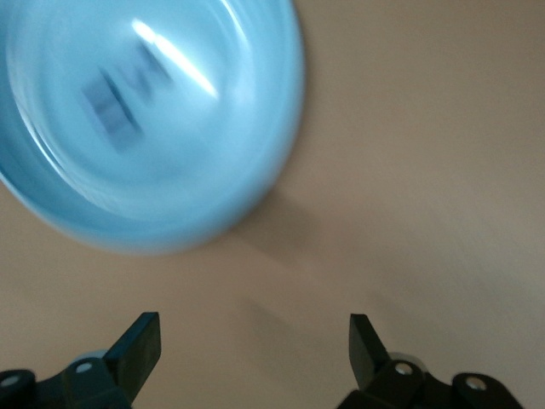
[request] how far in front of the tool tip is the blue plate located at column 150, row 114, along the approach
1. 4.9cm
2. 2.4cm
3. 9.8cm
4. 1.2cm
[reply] 1.
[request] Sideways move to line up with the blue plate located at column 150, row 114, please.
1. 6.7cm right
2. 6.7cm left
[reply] 2.
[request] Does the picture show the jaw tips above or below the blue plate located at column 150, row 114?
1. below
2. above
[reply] 1.
